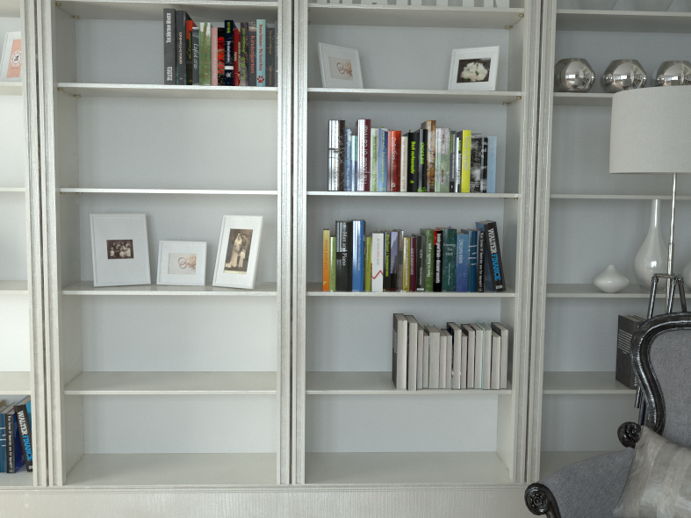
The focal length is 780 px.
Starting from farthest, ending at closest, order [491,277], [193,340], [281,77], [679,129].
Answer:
[193,340], [491,277], [281,77], [679,129]

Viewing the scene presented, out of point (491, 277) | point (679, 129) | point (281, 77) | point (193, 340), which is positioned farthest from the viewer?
point (193, 340)

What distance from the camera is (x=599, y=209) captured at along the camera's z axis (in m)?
3.51

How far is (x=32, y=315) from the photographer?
308 centimetres

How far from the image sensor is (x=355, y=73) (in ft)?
10.6

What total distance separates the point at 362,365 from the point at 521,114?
130 centimetres

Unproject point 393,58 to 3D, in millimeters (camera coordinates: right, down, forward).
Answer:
(212, -879, 3411)

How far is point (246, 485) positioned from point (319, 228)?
113 cm

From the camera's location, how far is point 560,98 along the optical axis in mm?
3205

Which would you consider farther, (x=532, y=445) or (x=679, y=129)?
(x=532, y=445)

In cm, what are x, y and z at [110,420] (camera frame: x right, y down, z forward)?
(-106, 73, 351)

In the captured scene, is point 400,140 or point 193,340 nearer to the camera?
point 400,140

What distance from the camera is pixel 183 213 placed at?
3.44m

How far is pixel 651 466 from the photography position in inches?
90.2

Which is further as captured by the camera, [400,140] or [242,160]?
[242,160]

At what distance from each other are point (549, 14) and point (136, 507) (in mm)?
2567

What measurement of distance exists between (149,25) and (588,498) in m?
2.55

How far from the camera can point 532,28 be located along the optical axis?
3055 millimetres

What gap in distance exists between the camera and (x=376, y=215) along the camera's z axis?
3.47 m

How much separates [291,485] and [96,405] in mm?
995

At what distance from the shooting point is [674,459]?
226 cm

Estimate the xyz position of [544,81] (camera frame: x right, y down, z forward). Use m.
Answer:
(0.79, -0.70, 3.08)

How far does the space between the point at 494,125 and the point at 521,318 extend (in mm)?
885
